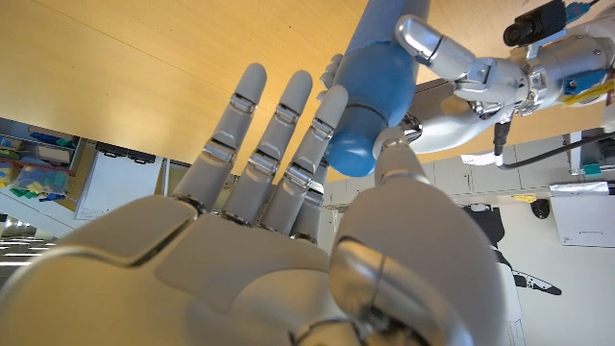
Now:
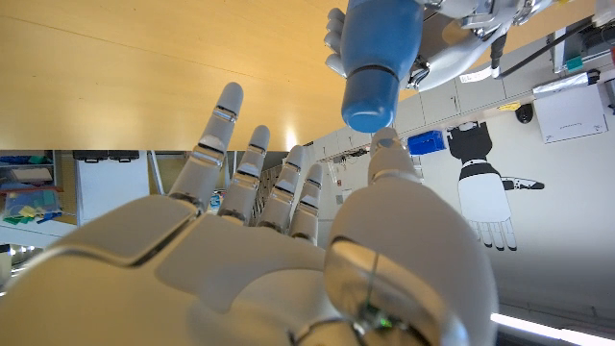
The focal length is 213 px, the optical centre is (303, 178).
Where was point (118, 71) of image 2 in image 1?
[146, 79]
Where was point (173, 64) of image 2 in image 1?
[196, 84]
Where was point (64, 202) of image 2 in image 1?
[72, 187]
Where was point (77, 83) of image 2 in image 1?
[107, 80]
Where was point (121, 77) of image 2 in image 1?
[148, 84]
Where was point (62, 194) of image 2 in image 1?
[73, 179]
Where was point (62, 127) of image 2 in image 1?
[86, 116]
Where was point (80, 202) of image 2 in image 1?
[86, 190]
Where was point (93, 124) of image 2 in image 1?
[114, 120]
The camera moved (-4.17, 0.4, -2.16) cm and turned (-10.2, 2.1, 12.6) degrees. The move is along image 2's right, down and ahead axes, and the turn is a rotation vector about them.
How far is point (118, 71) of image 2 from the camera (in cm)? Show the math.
Match in image 1: (146, 79)
Lens distortion: small, but non-square pixels can throw off triangulation
Depth ~ 61.9 cm
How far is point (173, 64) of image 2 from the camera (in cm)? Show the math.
Match in image 1: (196, 84)
Lens distortion: small, but non-square pixels can throw off triangulation
Depth ~ 62.6 cm
